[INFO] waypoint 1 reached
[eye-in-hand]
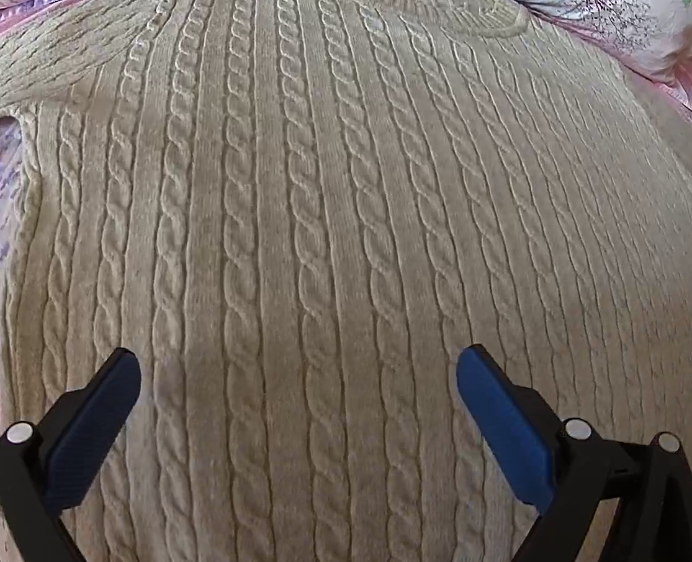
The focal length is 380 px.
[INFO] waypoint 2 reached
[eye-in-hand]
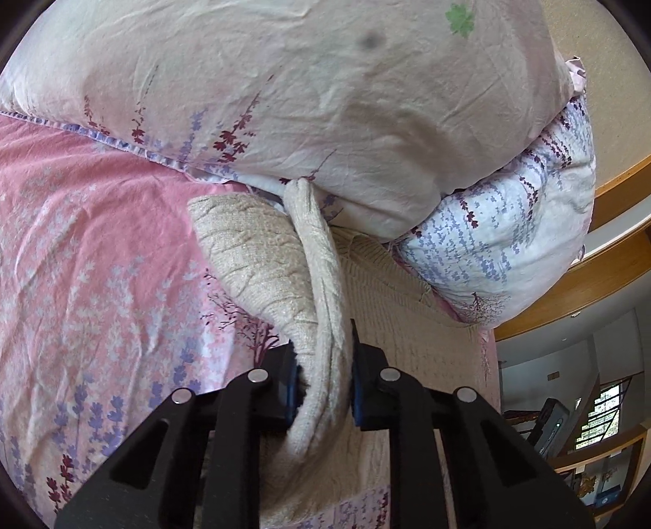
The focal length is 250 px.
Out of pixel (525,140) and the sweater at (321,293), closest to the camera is the sweater at (321,293).
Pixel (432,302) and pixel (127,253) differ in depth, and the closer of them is pixel (127,253).
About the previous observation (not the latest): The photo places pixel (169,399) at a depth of eleven centimetres.
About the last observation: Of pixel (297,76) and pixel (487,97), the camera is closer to pixel (297,76).
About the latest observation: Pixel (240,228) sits twelve centimetres from the camera.
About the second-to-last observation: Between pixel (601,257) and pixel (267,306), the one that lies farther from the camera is pixel (601,257).
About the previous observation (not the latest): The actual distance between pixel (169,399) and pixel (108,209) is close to eight centimetres.
